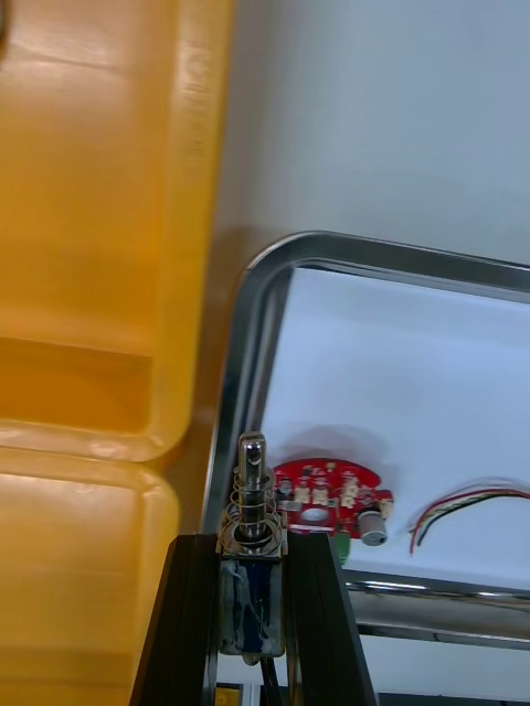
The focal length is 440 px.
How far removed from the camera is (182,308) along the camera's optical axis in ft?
0.528

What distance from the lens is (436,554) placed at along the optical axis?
0.302 m

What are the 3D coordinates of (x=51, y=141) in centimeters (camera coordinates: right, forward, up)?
(-9.3, 19.7, 9.2)

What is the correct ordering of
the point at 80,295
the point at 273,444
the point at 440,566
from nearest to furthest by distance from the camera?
1. the point at 80,295
2. the point at 273,444
3. the point at 440,566

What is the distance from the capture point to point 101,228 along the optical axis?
213 mm

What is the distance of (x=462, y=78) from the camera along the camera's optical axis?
19.1 cm

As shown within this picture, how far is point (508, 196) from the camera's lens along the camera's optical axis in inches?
8.30

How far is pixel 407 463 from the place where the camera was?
270 millimetres

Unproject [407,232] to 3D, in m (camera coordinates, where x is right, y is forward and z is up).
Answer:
(0.077, 0.216, 0.055)

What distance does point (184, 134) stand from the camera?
0.454ft

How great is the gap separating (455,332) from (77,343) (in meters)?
0.207

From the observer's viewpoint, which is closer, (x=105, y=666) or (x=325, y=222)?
(x=325, y=222)

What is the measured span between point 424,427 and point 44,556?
0.268 metres

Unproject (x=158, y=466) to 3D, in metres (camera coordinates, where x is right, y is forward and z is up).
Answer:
(-0.044, 0.199, -0.057)

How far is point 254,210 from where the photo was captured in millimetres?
212

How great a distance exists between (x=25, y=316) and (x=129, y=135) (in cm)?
10.9

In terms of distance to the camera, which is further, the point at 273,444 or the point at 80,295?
the point at 273,444

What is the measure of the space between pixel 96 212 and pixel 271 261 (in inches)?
3.53

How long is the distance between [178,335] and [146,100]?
0.360 feet

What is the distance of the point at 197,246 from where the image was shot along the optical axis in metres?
0.152

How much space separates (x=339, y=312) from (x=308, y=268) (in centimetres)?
3.0

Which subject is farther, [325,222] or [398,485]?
[398,485]

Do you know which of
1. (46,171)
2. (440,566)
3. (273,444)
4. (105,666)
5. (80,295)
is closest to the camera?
(46,171)
